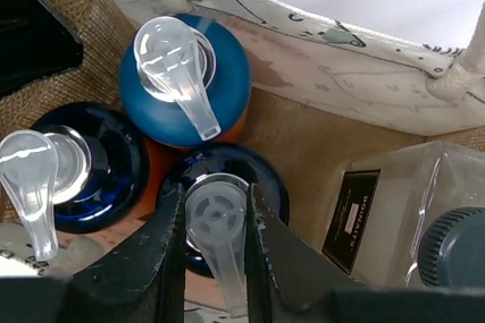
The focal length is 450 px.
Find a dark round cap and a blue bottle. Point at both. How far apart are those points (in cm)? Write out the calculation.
Dark round cap: at (473, 247), depth ≈ 13.0 cm
Blue bottle: at (185, 67), depth ≈ 13.8 cm
Gap in the image plane ≈ 10.1 cm
Depth gap = 13.8 − 13.0 = 0.8 cm
Distance = √(gap in the image plane² + depth gap²) = √(10.1² + 0.8²) = 10.1 cm
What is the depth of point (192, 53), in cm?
13.8
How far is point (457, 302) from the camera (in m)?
0.034
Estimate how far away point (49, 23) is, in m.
0.174
